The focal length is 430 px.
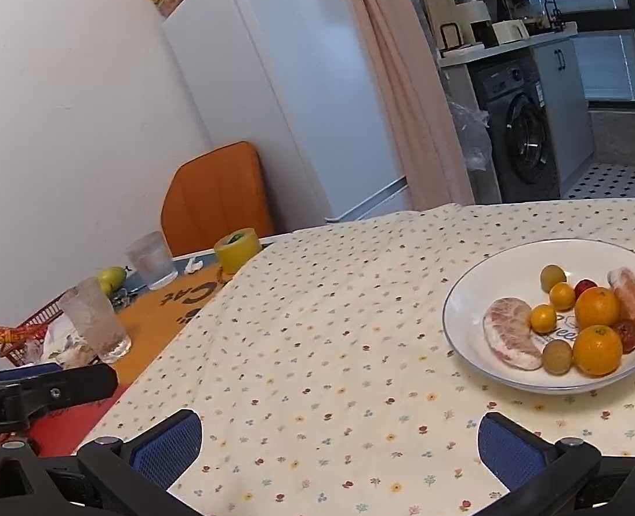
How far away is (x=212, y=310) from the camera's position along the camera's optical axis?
0.619 meters

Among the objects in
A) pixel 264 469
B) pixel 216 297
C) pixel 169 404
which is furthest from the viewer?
pixel 216 297

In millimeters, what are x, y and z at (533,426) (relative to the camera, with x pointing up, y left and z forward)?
(-117, -154, 263)

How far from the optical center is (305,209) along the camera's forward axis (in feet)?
4.305

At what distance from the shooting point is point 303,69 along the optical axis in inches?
44.82

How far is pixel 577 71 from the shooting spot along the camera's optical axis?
213.9 cm

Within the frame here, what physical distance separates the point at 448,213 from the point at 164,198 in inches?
44.88

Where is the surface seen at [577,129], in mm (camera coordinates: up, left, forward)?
(823, -1542, 2189)

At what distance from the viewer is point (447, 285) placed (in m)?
0.462

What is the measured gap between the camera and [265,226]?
4.188 ft

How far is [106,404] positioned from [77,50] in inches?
51.10

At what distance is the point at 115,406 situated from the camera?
490 mm

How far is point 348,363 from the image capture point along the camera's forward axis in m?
0.411

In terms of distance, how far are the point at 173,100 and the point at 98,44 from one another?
367 mm

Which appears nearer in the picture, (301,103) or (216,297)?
(216,297)

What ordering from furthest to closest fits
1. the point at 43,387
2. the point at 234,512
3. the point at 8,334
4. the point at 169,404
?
the point at 8,334 → the point at 169,404 → the point at 234,512 → the point at 43,387

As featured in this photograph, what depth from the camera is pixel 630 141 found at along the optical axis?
2.138 m

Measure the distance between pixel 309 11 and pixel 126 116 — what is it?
720 millimetres

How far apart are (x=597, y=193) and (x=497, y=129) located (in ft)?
2.951

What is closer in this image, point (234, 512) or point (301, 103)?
point (234, 512)

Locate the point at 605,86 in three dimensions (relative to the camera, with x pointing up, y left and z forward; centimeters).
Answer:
(117.7, -181.8, 218.2)

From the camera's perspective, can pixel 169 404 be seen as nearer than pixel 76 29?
Yes

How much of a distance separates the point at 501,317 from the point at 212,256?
0.650 meters
